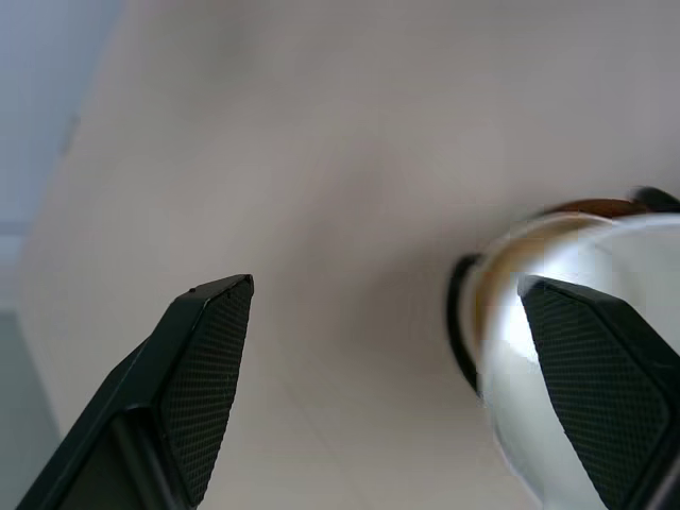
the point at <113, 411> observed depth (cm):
5.5
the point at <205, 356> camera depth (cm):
7.1
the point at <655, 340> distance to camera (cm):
6.6
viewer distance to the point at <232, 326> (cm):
8.7
